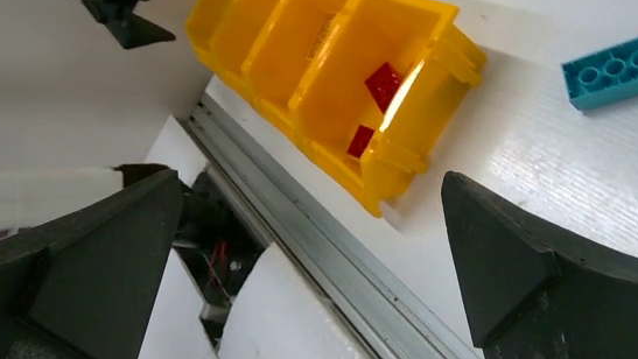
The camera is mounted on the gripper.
fingertip distance (the yellow plastic tray at 292,34) ... 41.0 cm
the small teal studded plastic brick at 629,69 left or right of hand ... Right
the small teal studded plastic brick at 629,69 approach depth from the gripper tips ... 14.2 cm
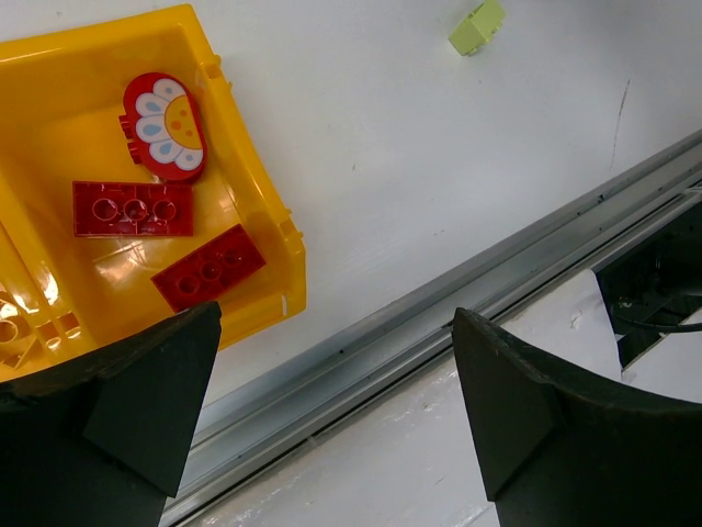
fingertip distance (the light green brick at 480,24) ... 29.9 cm
the yellow plastic tray at 77,295 left or right of hand ... Left
the yellow plastic tray at 77,295 approach depth from the gripper tips ... 3.6 cm
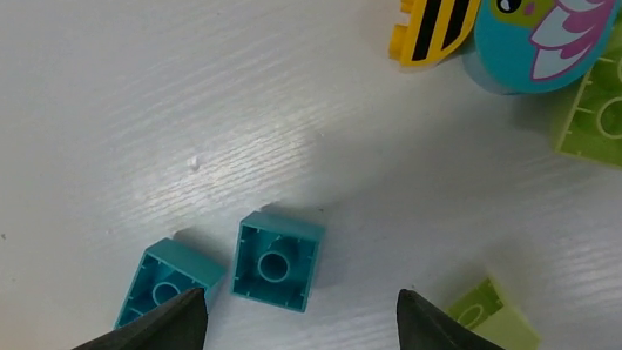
fingertip distance (the light green brick at 614,120) ... 11.9 cm
the small teal studded plastic brick at 277,247 approach depth from the gripper tips ... 3.3 cm
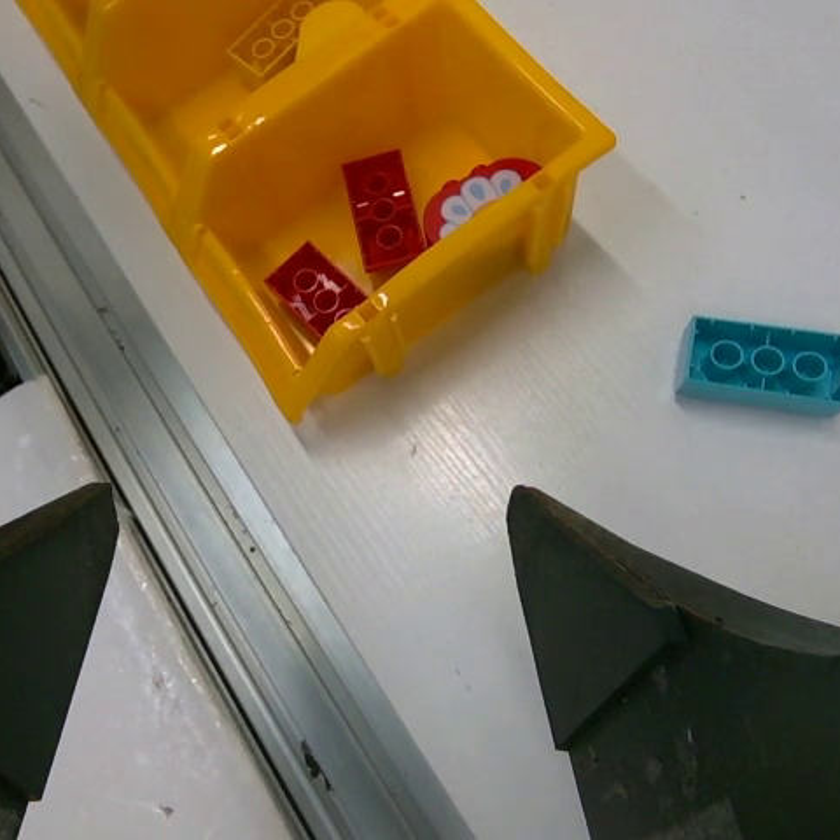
fingertip distance (the small teal studded plastic brick at 781,368) ... 24.1 cm
the yellow plastic tray at 237,144 approach depth from the gripper tips ... 21.6 cm
